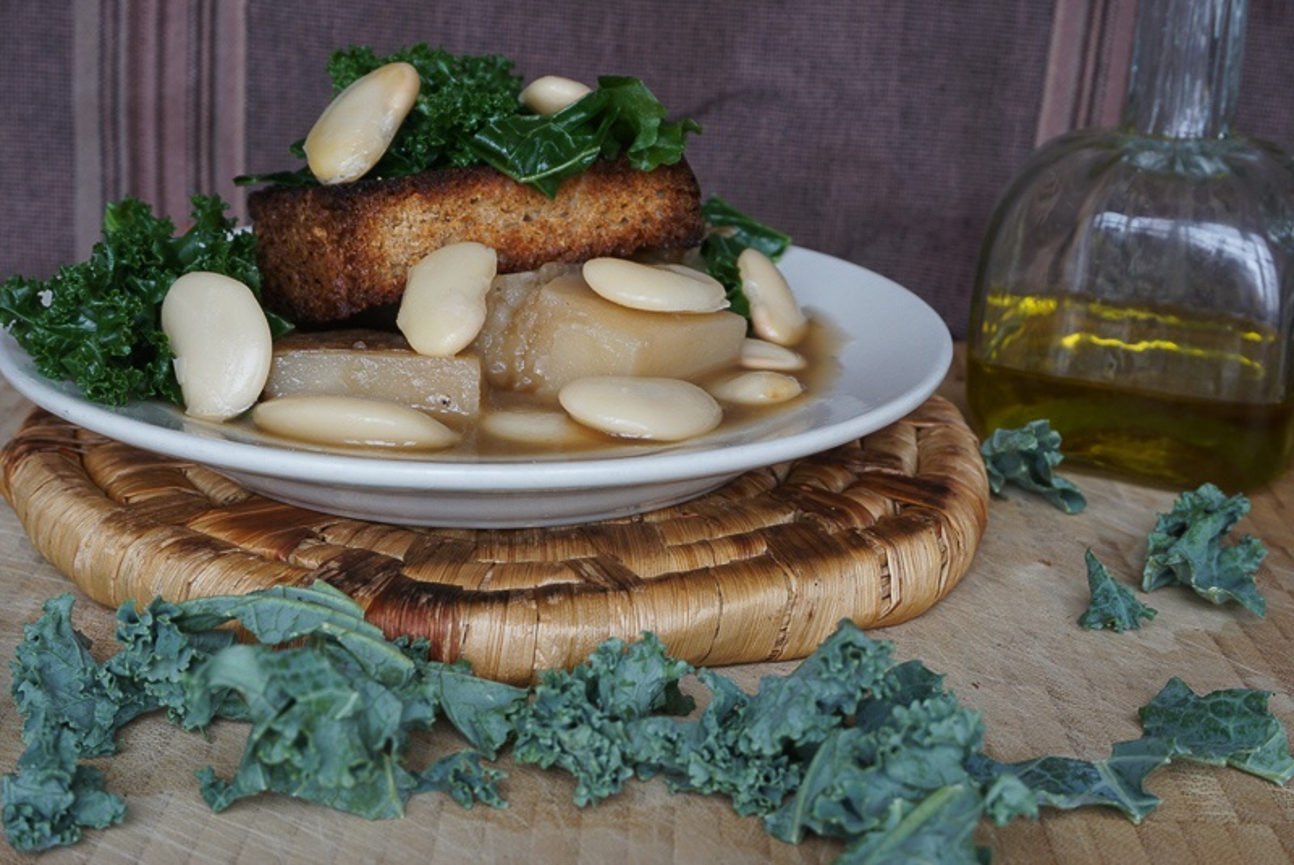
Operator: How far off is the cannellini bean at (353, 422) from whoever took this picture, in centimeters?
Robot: ~40.9 centimeters.
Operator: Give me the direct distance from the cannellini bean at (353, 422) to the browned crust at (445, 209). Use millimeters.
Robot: ~66 millimeters.
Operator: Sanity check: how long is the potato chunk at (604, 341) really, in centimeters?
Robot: ~5.4 centimeters.
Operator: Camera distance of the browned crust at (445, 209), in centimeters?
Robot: ~45.4 centimeters.
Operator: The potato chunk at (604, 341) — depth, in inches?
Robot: ~17.1 inches.
